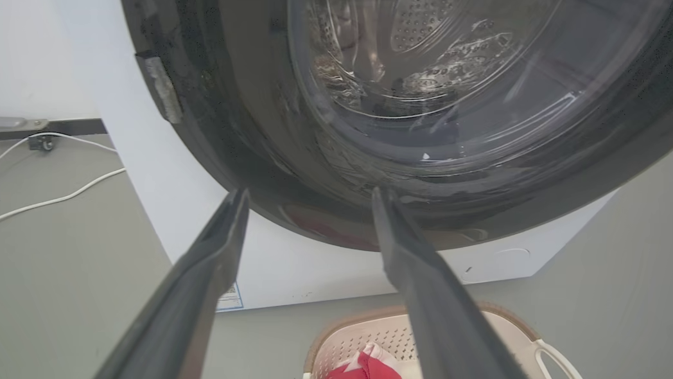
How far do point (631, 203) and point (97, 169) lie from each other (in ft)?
4.579

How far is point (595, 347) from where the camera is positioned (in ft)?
1.834

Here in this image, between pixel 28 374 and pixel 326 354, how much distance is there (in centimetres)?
48.5

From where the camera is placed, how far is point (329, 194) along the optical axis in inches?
12.53

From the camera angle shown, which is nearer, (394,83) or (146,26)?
(146,26)

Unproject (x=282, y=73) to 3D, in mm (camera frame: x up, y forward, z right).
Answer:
(90, 238, -42)

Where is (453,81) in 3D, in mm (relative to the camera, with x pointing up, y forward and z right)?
(117, 341, 126)

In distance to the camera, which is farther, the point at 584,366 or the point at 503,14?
the point at 584,366

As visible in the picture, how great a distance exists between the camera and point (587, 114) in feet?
1.020

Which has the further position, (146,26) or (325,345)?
(325,345)

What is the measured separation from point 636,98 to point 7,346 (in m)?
0.926

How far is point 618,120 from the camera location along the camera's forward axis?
308mm

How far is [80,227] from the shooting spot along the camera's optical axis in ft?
2.177

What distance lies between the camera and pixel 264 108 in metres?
0.244

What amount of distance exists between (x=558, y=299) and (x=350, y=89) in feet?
1.962

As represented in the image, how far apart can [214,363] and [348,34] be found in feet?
1.684

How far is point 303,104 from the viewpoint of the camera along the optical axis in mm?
265

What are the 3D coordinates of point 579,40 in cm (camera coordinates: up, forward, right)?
(14.1, 29.4, 22.9)

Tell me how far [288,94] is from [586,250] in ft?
2.529

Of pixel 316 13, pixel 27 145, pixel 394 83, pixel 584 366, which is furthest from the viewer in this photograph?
pixel 27 145

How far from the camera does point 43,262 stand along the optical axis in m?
0.594

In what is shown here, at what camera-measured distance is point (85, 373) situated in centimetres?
46.5

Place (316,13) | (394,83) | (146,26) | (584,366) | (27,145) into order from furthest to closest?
(27,145), (584,366), (394,83), (316,13), (146,26)
